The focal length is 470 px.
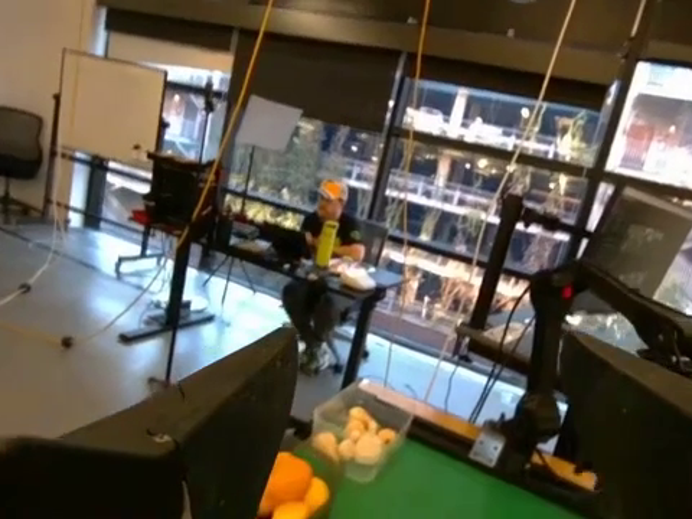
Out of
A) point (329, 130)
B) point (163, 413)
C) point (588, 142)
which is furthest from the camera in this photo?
point (329, 130)

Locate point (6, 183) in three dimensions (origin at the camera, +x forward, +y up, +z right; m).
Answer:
(4.472, 0.679, -3.027)

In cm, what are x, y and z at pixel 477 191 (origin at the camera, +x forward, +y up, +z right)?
(332.6, 49.9, 96.3)

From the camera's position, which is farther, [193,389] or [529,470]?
[529,470]

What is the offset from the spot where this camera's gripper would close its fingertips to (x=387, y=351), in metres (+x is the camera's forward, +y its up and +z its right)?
(3.366, -0.663, 0.293)

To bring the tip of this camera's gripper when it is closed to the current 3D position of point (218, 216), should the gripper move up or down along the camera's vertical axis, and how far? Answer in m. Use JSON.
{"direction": "up", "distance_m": 0.245}

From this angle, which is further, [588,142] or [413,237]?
[413,237]

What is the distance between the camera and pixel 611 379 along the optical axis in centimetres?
8.2

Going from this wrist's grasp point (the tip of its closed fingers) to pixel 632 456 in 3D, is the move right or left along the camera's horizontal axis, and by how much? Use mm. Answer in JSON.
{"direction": "right", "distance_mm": 30}

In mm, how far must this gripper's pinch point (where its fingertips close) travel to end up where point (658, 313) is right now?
687

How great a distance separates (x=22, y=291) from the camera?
3250 mm

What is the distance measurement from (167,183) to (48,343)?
1.087 m

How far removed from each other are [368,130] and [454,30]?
3.025ft

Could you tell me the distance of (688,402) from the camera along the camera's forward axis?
6.5 centimetres

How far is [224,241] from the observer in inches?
99.96

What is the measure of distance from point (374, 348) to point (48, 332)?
2021 mm

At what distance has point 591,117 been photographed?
3.008 metres

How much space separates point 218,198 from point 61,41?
3085mm

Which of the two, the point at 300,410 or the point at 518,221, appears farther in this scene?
the point at 300,410

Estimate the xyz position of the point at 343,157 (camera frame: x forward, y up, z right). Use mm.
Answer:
(3663, 791, -7)

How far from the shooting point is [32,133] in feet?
14.468

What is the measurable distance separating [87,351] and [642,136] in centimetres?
360.7

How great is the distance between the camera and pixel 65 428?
2048 millimetres

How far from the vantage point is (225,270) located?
12.315 ft

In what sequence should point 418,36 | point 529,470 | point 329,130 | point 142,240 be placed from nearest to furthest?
point 529,470 → point 418,36 → point 329,130 → point 142,240

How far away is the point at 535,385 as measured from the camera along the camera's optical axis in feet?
2.814

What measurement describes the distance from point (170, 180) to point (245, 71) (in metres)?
1.710
